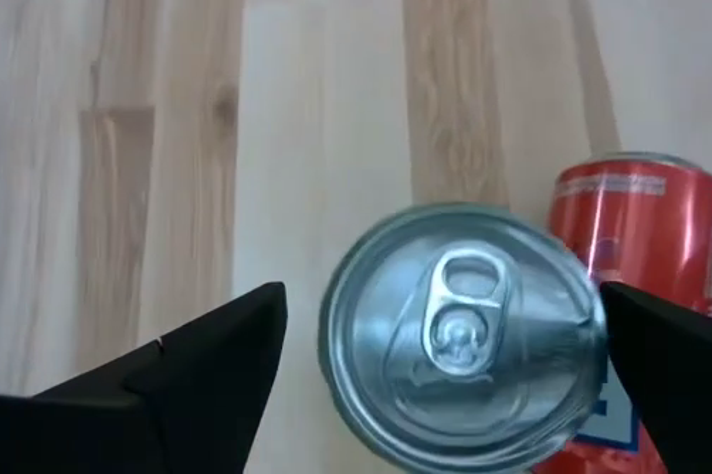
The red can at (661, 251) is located 0.085 metres from the end effector's fingertips.
